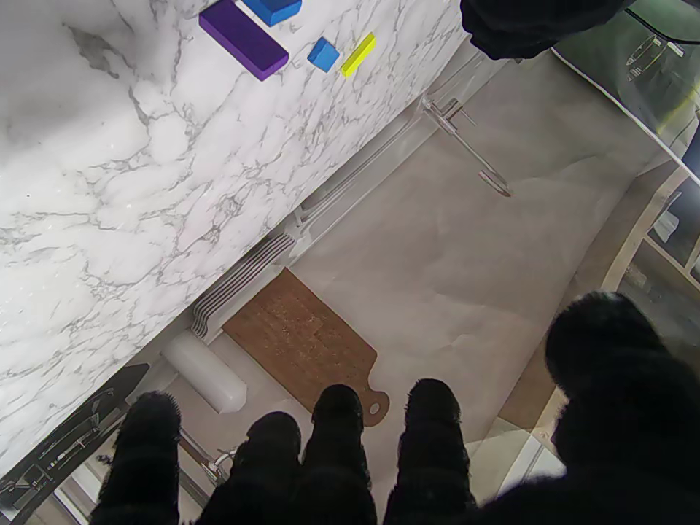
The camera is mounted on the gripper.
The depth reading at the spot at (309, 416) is 26.1 in.
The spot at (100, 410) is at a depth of 23.8 in.
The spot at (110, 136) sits 7.9 in from the camera.
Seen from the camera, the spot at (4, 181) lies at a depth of 6.5 in.
